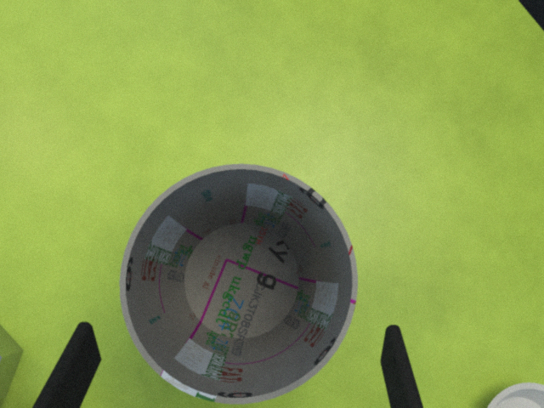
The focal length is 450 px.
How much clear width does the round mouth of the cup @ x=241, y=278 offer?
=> Approximately 7.2 cm.
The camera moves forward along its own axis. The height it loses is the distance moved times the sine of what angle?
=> Approximately 80 degrees.
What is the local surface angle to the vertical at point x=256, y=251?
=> Approximately 90 degrees.
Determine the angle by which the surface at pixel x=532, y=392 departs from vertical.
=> Approximately 34 degrees.
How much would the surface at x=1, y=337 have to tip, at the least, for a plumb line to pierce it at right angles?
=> Approximately 90 degrees.
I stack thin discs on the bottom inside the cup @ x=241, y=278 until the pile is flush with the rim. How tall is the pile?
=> Approximately 8.5 cm.
